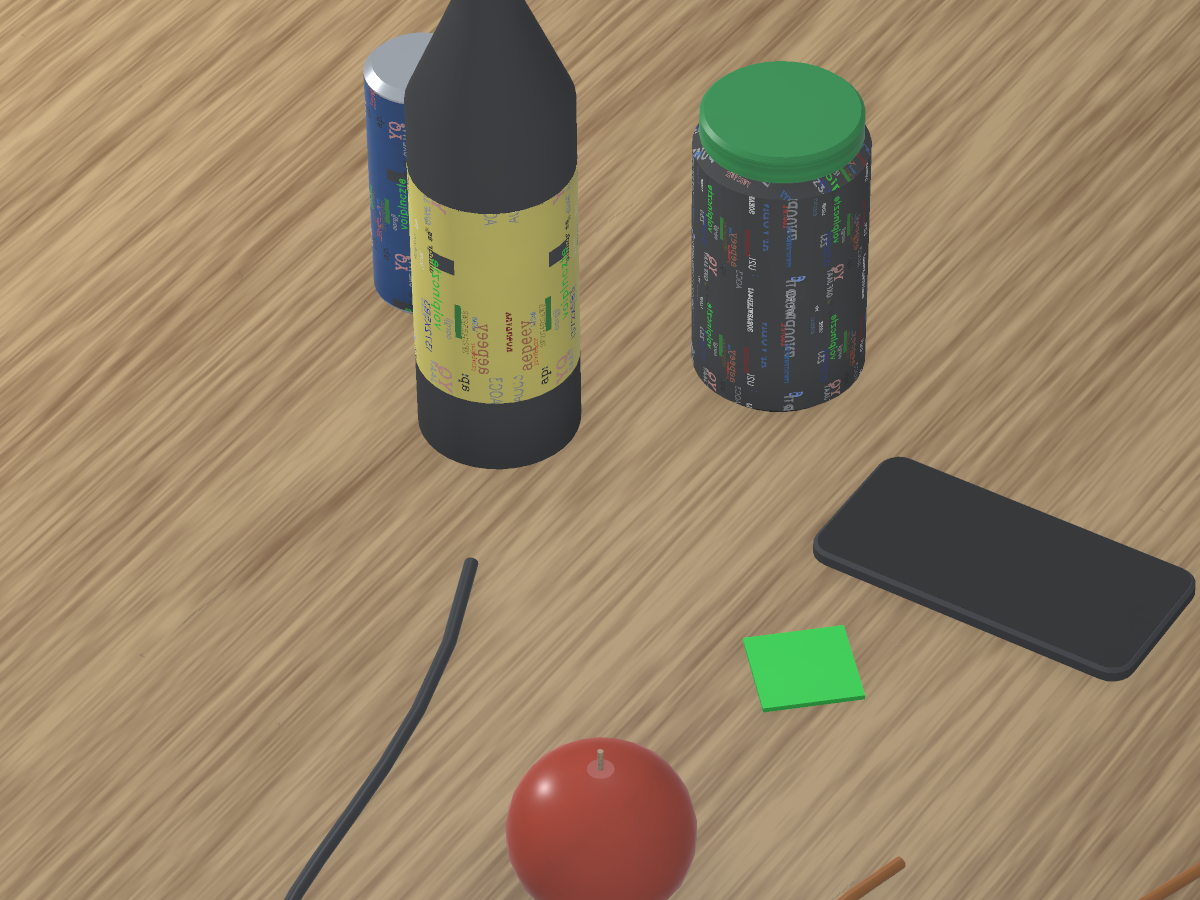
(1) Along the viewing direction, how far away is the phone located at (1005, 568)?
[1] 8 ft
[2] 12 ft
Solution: 1
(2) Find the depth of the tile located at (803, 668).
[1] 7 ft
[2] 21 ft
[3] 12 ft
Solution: 1
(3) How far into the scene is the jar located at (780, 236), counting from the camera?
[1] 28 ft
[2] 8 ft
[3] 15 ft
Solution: 2
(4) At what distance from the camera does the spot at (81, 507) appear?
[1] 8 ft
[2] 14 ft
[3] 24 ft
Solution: 1
